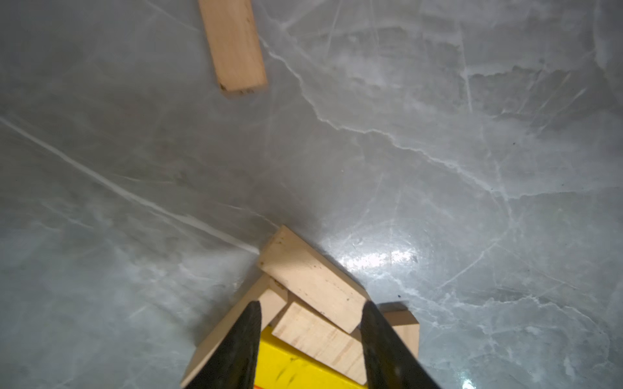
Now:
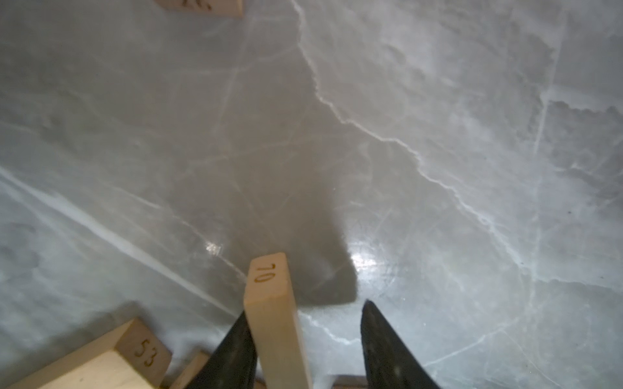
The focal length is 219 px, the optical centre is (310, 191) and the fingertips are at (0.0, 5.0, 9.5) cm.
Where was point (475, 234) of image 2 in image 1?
[447, 176]
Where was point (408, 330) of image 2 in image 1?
[421, 258]
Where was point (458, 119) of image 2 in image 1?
[409, 106]
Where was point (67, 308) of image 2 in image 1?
[199, 286]
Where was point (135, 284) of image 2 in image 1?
[235, 261]
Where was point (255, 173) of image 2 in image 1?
[292, 173]
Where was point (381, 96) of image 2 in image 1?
[356, 107]
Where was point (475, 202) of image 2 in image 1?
[439, 154]
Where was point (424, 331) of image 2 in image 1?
[434, 257]
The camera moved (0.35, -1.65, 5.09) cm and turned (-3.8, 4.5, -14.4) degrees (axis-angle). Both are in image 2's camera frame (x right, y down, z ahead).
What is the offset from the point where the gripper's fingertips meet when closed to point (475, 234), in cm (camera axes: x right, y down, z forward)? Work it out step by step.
Same point in image 1: (447, 176)
Lens distortion: small
Corrected for the turn = (447, 176) rotated by (3.8, -4.5, 14.4) degrees = (426, 194)
Shift in x = 426 − 475 = -49 px
Pixels from centre = 426 − 310 = 116 px
Depth = (focal length × move right − pixels from centre × move ahead) ÷ shift = (219 × 0.35 − 116 × 5.09) ÷ (-49) = (76.65 − 590.44) ÷ (-49) = -513.79 ÷ (-49) = 10.5 cm
Right of the camera ≈ 8.0 cm
Down from the camera ≈ 1.9 cm
From the fingertips = (right, down, depth) − fingertips = (8.0, 1.9, 10.5) − (0.0, 5.0, 9.5) = (8.0, -3.1, 1.0) cm
Between the fingers? no
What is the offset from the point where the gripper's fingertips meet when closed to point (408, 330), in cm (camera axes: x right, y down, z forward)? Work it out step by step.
Same point in image 1: (421, 258)
Lens distortion: small
Corrected for the turn = (421, 258) rotated by (3.8, -4.5, 14.4) degrees = (381, 263)
Shift in y = 263 − 330 = -67 px
Pixels from centre = 263 − 191 = 72 px
Depth = (focal length × move down − pixels from centre × move ahead) ÷ shift = (219 × (-1.65) − 72 × 5.09) ÷ (-67) = (-361.35 − 366.48) ÷ (-67) = -727.83 ÷ (-67) = 10.9 cm
Right of the camera ≈ 4.9 cm
Down from the camera ≈ 6.5 cm
From the fingertips = (right, down, depth) − fingertips = (4.9, 6.5, 10.9) − (0.0, 5.0, 9.5) = (4.9, 1.5, 1.4) cm
Between the fingers? no
